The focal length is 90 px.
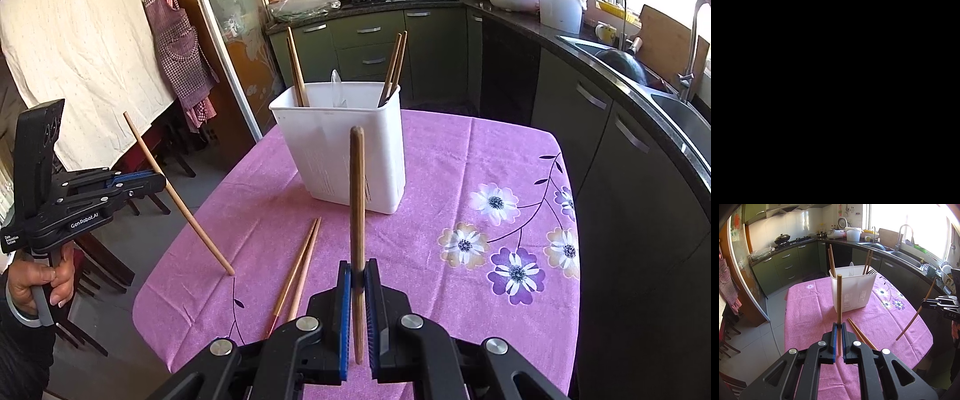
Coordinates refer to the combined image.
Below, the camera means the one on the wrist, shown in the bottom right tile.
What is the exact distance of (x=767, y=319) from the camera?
3.456 feet

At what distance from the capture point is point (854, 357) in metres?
0.07

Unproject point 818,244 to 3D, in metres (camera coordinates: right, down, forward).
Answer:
(-0.385, -1.087, 1.461)

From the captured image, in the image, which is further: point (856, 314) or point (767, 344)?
point (767, 344)

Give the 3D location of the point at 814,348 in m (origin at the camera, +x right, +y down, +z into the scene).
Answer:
(-0.021, 0.040, 0.071)

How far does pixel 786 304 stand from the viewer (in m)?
0.38

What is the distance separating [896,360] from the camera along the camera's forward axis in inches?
2.05

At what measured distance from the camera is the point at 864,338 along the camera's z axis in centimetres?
27.9

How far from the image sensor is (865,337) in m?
0.28

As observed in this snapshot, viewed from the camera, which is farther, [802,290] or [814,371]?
[802,290]

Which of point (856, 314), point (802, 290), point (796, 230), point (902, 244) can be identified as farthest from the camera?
point (796, 230)

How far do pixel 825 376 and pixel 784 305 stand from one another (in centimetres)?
142.2

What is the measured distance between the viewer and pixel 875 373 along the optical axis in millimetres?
44

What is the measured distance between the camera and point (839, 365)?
0.726ft

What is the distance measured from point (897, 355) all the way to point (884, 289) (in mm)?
341

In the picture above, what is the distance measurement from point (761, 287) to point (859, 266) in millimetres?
1730

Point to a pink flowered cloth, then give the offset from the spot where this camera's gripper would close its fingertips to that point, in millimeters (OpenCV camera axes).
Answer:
[809,312], offset (-114, 5, 223)

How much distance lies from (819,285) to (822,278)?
0.214 feet

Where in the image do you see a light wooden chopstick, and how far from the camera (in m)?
(839, 297), 0.111 m

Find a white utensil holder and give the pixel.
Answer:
(853, 290)

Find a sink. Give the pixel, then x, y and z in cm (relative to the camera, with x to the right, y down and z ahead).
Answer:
(907, 259), at (83.4, -51.7, 80.2)
